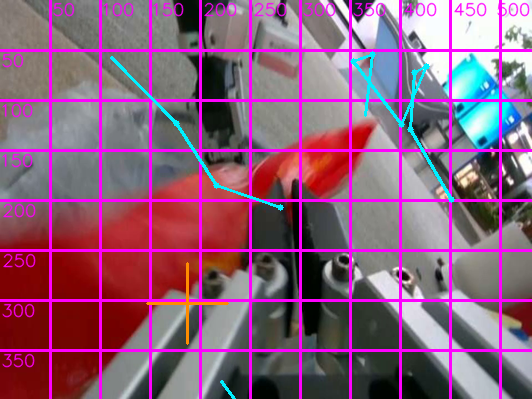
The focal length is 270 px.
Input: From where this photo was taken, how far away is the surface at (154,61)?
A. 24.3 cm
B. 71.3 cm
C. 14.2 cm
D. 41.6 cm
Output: B. 71.3 cm
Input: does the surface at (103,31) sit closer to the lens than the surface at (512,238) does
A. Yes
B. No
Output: A. Yes
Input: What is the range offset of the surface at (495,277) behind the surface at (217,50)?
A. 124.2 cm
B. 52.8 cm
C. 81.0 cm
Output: A. 124.2 cm
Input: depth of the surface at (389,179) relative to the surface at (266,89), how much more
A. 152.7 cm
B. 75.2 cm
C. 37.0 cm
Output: B. 75.2 cm
